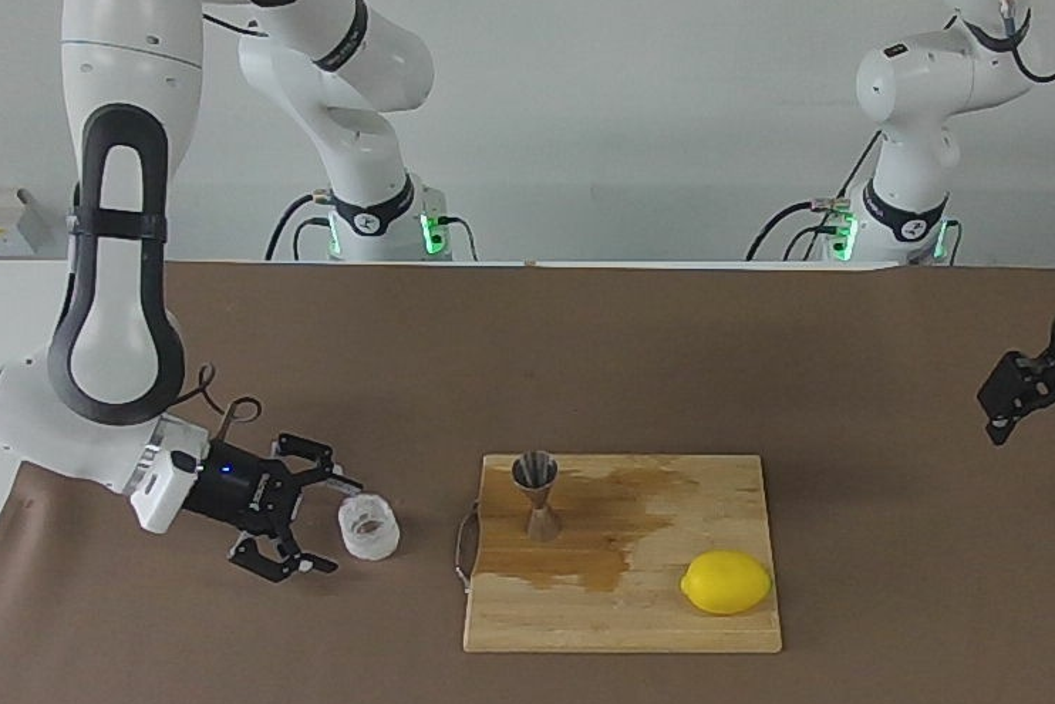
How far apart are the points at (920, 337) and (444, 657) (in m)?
0.73
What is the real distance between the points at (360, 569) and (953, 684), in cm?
64.1
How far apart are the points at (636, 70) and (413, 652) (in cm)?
124.1
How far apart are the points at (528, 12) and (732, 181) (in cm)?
56.8
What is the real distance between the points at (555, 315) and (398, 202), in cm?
32.0
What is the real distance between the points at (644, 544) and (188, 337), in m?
0.68
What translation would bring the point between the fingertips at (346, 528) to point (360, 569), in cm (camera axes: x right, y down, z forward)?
1.0, 4.7, 1.7
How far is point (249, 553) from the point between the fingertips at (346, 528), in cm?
11.1
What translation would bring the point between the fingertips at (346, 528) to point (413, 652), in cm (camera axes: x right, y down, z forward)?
8.3, 12.3, -4.2
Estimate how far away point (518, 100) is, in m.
1.74
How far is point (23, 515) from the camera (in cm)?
99.2
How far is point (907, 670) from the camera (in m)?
0.90
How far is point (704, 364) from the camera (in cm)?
114.2
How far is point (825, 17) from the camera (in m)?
1.62
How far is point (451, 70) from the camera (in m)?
1.68
